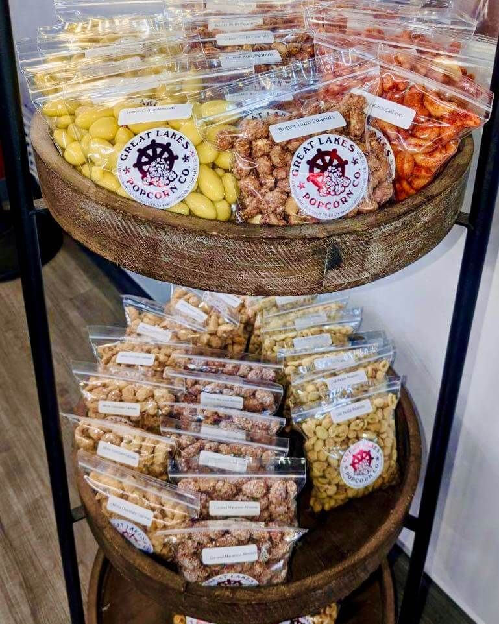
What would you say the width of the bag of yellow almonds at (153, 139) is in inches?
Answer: 7 inches.
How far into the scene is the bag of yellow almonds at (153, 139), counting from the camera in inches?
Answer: 31 inches.
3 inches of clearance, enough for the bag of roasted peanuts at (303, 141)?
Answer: No.
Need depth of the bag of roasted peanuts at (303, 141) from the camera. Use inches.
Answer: 32 inches.
